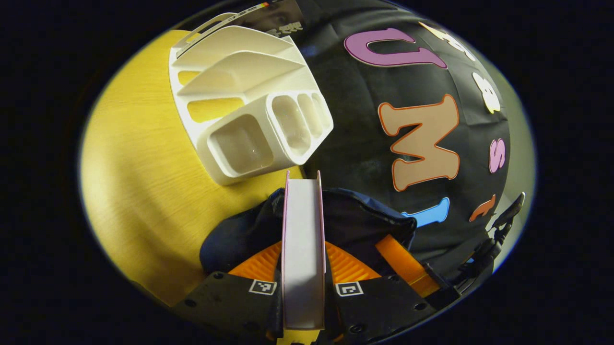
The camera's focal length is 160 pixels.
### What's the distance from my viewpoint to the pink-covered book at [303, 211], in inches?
In this image, the depth of the pink-covered book at [303, 211] is roughly 4.6 in.

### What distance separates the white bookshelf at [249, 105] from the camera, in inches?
Along the camera's viewing axis, the white bookshelf at [249, 105] is 5.3 in out.

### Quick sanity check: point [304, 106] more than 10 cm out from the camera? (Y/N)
Y

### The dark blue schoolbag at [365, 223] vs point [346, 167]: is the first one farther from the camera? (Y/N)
N

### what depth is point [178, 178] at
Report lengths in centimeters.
In camera coordinates, point [178, 178] has a depth of 13.9 cm.

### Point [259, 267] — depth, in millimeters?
Point [259, 267] has a depth from the camera of 83 mm.

